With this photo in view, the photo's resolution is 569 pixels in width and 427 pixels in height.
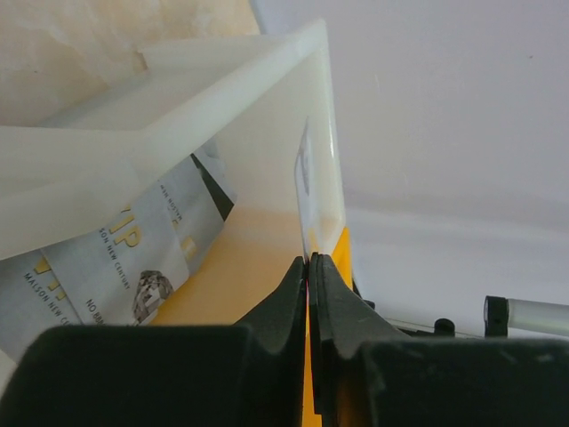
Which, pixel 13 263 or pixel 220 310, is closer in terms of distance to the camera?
pixel 13 263

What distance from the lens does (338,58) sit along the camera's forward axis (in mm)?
302

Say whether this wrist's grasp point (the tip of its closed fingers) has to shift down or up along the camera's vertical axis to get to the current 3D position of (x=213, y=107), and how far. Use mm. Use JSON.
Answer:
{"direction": "up", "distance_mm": 49}

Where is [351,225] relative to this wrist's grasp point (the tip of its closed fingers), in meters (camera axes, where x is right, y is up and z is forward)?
(0.082, 0.003, 0.381)

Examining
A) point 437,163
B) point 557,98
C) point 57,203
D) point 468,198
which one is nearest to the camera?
point 57,203

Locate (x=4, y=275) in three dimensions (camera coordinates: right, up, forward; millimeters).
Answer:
(-89, -20, 129)

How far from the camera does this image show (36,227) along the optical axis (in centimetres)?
7.8

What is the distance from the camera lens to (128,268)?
0.168m

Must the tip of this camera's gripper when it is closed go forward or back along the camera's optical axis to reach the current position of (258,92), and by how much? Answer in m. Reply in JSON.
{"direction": "back", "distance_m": 0.019}

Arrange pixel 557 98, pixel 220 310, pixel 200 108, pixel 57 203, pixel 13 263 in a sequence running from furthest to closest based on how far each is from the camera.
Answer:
pixel 557 98 → pixel 220 310 → pixel 13 263 → pixel 200 108 → pixel 57 203

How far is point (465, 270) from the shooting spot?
1.769 feet

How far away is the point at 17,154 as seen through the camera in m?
0.102

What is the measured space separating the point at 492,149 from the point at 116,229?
30.8 cm

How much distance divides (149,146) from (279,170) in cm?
13.0

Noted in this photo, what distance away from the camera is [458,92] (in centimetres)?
29.1

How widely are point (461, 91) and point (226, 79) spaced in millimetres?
238

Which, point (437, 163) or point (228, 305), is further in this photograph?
point (437, 163)

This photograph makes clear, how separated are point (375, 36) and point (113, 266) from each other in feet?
0.769

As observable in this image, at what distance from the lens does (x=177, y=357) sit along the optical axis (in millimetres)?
33

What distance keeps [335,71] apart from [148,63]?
0.177 metres

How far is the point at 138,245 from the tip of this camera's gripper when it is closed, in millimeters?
78

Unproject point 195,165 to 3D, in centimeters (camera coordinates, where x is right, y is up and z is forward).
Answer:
(-4.5, 2.4, 19.8)

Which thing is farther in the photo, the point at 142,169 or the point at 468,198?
the point at 468,198

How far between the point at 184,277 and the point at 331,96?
0.117 meters

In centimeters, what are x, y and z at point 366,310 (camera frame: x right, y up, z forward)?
(2.0, -2.4, 9.3)

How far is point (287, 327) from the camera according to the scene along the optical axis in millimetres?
81

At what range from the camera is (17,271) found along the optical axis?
0.433ft
